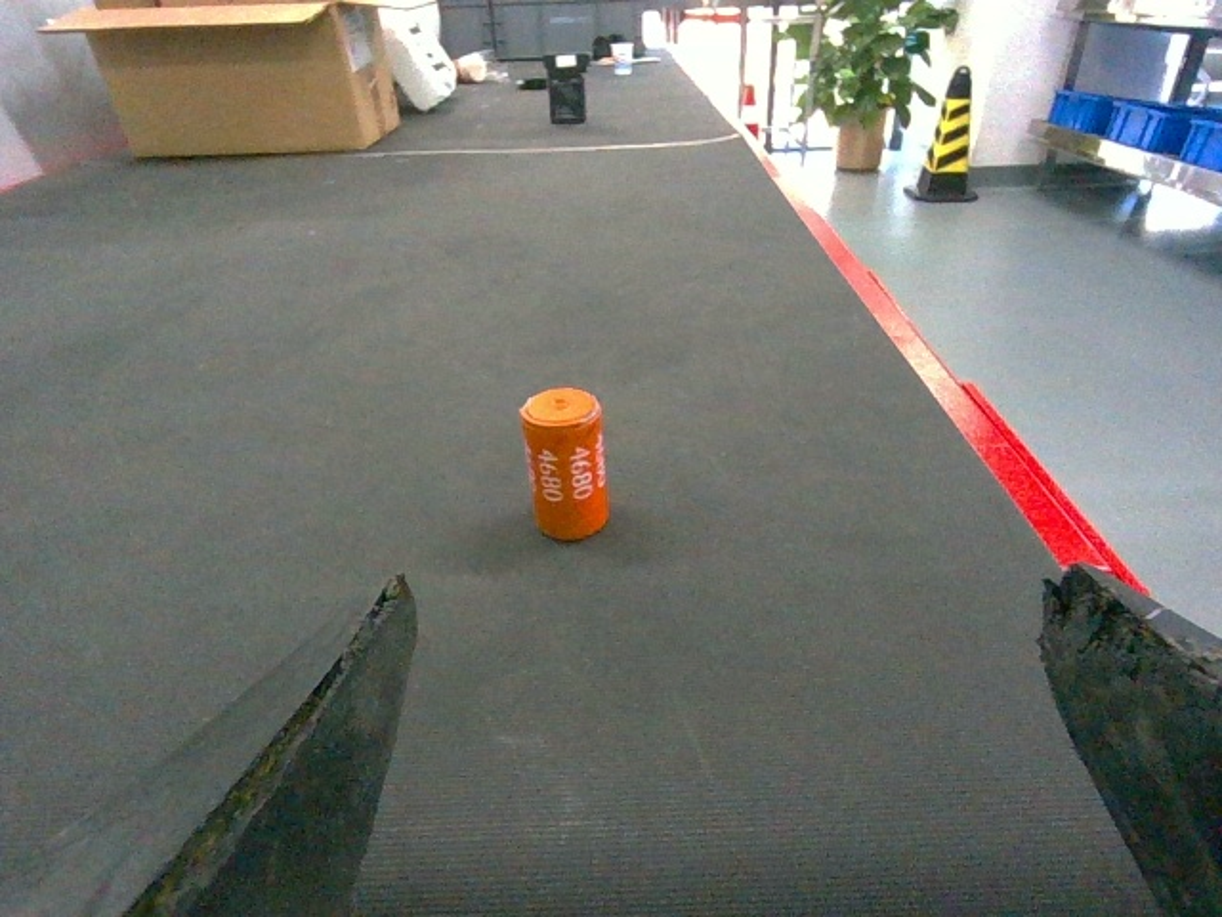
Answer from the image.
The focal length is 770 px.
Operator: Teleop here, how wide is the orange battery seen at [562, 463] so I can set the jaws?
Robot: 41 millimeters
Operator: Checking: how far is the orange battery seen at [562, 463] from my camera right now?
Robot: 411 millimeters
